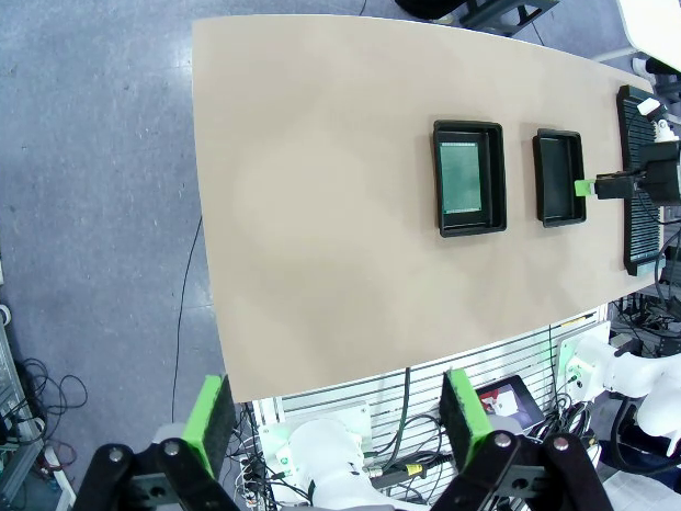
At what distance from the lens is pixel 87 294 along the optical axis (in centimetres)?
126.7

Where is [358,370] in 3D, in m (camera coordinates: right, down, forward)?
(0.029, 0.190, 0.638)

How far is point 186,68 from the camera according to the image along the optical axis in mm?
1265

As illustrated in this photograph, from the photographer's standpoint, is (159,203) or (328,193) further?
(159,203)

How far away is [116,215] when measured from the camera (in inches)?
49.99

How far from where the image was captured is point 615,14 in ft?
6.298

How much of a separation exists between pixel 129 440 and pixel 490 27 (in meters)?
2.463

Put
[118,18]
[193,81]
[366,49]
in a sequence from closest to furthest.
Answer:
[193,81], [366,49], [118,18]

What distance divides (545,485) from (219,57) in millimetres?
594

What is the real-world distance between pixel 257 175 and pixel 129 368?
1.204 metres

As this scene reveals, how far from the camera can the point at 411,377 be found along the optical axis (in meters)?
0.831

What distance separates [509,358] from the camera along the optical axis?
0.918 meters

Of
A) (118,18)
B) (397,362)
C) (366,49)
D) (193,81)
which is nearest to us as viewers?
(193,81)

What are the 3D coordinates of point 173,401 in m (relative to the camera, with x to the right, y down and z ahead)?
(-0.670, 0.588, 1.421)

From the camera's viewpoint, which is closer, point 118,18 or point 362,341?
point 362,341

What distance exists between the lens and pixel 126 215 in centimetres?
128.1

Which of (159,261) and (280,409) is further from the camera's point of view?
(159,261)

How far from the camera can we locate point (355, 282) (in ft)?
2.018

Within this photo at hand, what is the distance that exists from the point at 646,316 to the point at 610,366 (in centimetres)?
171.0

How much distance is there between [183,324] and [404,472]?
0.968 metres

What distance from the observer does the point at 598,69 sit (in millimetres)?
733

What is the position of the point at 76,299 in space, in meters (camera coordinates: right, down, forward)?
(-0.997, 0.166, 1.256)

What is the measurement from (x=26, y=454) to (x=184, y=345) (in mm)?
835
